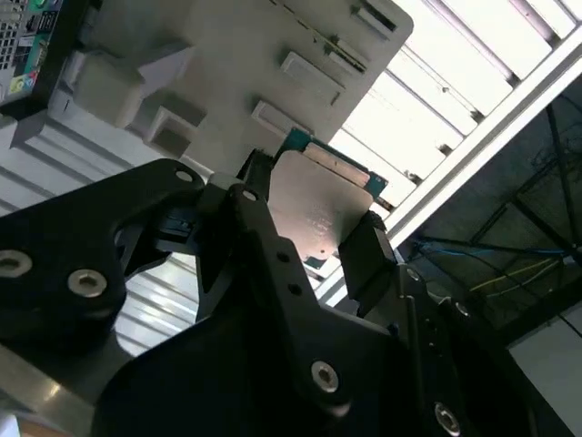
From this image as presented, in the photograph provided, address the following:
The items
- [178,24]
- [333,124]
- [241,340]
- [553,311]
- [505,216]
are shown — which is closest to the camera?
[241,340]

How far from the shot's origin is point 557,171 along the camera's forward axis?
47.21 inches

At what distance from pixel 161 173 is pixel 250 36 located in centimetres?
23.1

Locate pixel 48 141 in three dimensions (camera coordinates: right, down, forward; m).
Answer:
(-0.233, -0.072, 0.344)

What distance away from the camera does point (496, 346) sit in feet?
0.333

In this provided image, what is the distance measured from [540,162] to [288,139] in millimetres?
1372

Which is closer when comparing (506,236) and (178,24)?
(178,24)

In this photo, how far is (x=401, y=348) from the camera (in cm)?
8.7

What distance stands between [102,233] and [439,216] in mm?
1372

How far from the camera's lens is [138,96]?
0.187 m

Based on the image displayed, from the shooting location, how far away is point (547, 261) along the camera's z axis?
1.385 meters

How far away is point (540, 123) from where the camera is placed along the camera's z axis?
114.0 cm

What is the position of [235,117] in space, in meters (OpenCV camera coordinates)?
(-0.049, -0.089, 0.326)

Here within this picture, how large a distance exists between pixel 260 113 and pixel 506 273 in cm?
143.4

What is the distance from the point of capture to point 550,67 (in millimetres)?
308

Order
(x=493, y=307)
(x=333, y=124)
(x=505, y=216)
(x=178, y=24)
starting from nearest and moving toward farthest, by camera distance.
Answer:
(x=178, y=24) < (x=333, y=124) < (x=505, y=216) < (x=493, y=307)

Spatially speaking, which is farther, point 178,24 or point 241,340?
point 178,24

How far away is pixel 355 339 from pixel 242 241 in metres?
0.036

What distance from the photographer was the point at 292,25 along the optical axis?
288 millimetres

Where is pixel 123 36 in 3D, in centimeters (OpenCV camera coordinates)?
(-13.7, -14.7, 29.3)

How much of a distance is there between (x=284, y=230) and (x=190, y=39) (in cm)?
22.0

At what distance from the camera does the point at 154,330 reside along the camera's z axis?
0.478 meters

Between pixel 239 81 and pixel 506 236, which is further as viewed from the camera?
pixel 506 236
